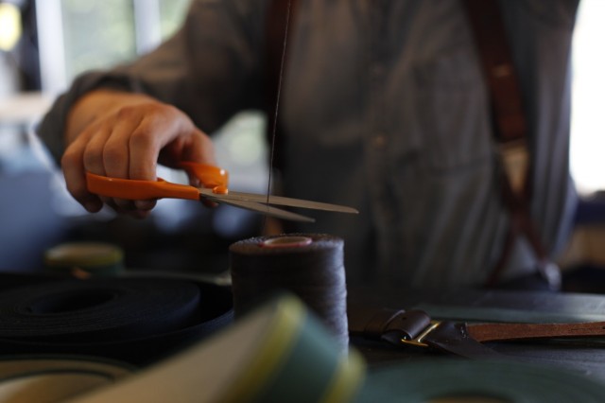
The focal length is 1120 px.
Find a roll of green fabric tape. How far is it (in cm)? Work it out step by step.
Position in the image: (85, 259)
Edge pixels: (44, 257), (123, 260)
Apparent size = √((123 − 44)² + (260 − 257)²) = 79 px
True size ≈ 7.7 cm
Distance = focal length × true size / apparent size = 1120 × 7.7 / 79 = 109.2 cm
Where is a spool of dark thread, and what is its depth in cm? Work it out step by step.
Position in the image: (293, 275)
Edge pixels: (230, 254), (346, 292)
Apparent size = √((346 − 230)² + (292 − 254)²) = 122 px
True size ≈ 7.9 cm
Distance = focal length × true size / apparent size = 1120 × 7.9 / 122 = 72.5 cm
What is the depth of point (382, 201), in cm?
120.5
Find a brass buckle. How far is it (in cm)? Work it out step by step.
Position in the image: (422, 335)
Edge pixels: (402, 343), (440, 322)
Apparent size = √((440 − 402)² + (343 − 322)²) = 43 px
True size ≈ 3.2 cm
Distance = focal length × true size / apparent size = 1120 × 3.2 / 43 = 83.3 cm
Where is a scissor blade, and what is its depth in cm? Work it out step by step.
Position in the image: (282, 201)
Edge pixels: (200, 190), (357, 211)
Apparent size = √((357 − 200)² + (211 − 190)²) = 158 px
True size ≈ 11.7 cm
Distance = focal length × true size / apparent size = 1120 × 11.7 / 158 = 82.9 cm
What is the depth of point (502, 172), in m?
1.18
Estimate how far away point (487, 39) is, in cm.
116.5
